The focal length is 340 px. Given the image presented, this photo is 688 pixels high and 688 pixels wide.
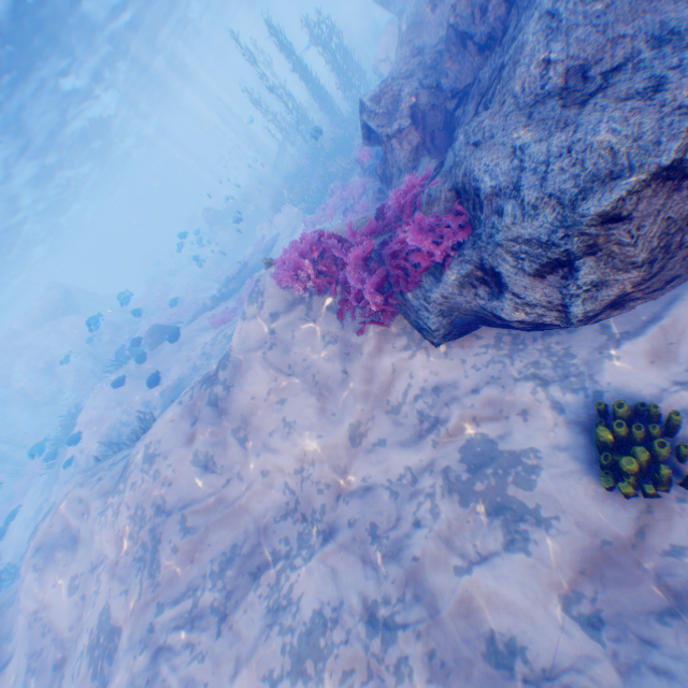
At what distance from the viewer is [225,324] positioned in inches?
660

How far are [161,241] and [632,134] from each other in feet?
251

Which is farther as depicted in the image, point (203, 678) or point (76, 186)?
point (76, 186)

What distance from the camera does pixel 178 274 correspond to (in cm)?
3622

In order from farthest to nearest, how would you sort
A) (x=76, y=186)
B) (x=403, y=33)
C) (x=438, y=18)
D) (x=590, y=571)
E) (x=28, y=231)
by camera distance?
1. (x=76, y=186)
2. (x=28, y=231)
3. (x=403, y=33)
4. (x=438, y=18)
5. (x=590, y=571)

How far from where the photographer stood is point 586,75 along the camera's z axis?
4.25 meters

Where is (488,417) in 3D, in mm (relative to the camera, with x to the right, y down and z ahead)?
(2139, 1090, 5090)

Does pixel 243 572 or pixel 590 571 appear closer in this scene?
pixel 590 571

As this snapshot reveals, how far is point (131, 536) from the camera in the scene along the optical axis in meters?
6.82

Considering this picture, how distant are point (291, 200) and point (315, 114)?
14.9 metres

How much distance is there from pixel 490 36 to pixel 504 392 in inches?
264

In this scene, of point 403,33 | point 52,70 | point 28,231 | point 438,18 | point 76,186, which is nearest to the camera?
point 438,18

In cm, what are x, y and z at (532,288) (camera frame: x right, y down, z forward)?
(237, -70, 432)

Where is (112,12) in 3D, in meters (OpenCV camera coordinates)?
(-11.54, -16.52, 17.14)

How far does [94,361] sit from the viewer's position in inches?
1003

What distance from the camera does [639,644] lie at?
320 cm

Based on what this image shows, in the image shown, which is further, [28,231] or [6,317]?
[6,317]

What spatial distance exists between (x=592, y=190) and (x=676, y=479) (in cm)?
322

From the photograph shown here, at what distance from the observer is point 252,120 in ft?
74.1

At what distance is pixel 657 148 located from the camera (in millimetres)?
3314

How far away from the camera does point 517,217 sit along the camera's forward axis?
4141 mm

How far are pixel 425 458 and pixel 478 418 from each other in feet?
3.33

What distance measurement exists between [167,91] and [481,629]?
49730 millimetres
